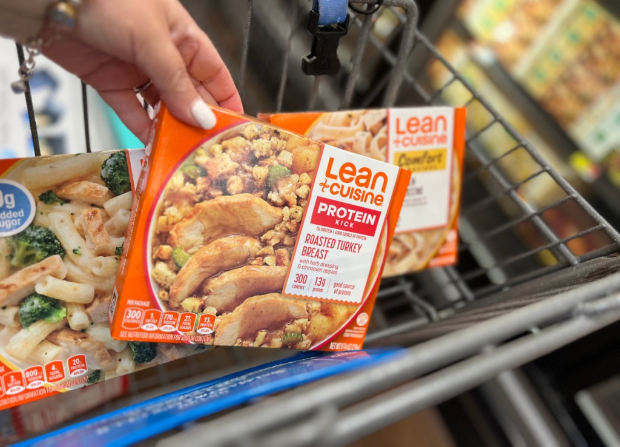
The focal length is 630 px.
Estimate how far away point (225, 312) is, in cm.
49.9
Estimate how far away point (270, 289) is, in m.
0.511
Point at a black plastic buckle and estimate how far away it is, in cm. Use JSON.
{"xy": [324, 46], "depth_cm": 53.1}
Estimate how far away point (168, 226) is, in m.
0.467
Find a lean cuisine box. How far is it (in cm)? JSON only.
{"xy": [253, 237], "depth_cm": 50.2}
